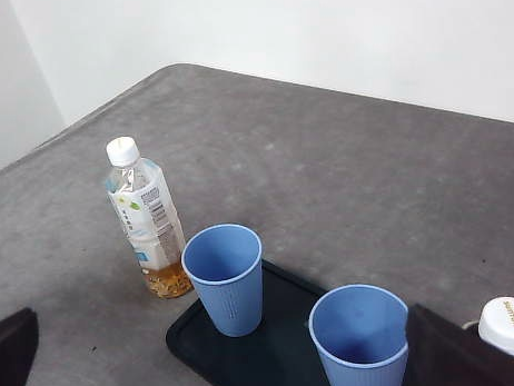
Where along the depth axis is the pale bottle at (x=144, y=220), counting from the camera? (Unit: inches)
21.2 in

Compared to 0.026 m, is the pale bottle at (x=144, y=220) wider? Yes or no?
yes

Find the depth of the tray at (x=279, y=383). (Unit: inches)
19.7 in

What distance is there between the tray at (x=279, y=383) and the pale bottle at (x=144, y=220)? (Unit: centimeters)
21.7 cm

